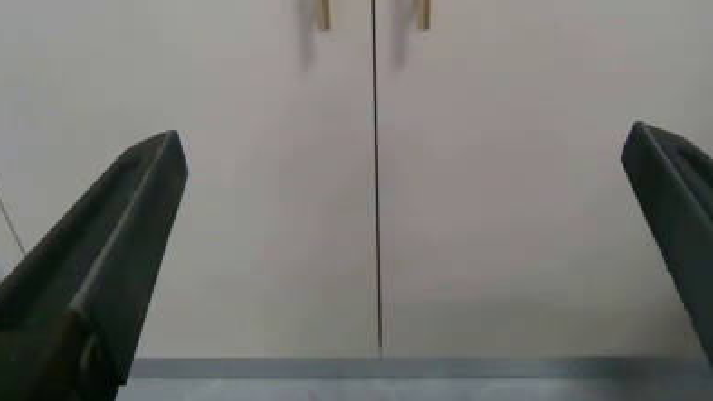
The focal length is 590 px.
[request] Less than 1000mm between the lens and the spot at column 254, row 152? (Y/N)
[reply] Y
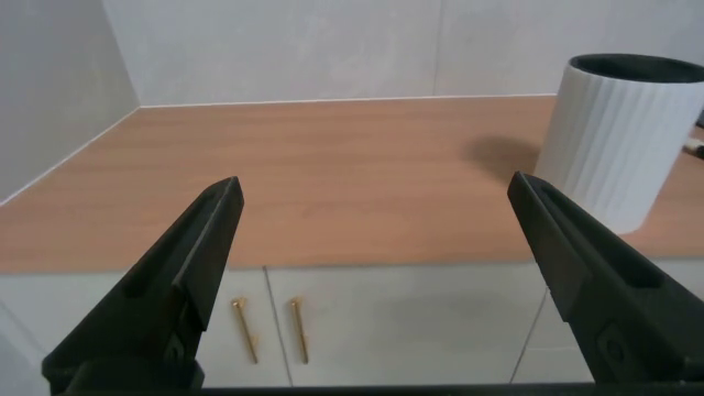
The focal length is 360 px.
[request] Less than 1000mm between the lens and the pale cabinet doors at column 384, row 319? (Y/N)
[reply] Y
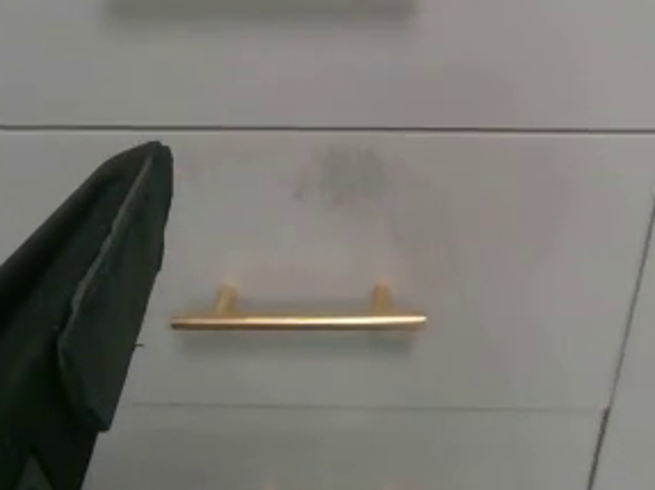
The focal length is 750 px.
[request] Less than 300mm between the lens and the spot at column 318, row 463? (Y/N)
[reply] N
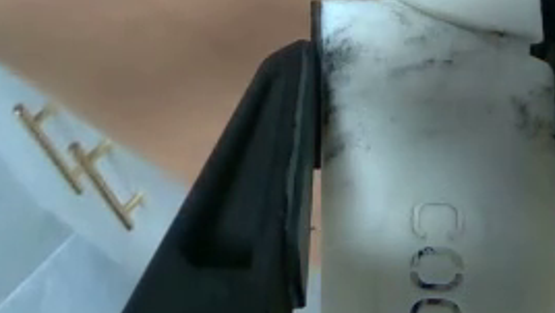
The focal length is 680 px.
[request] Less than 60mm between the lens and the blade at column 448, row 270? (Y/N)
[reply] N
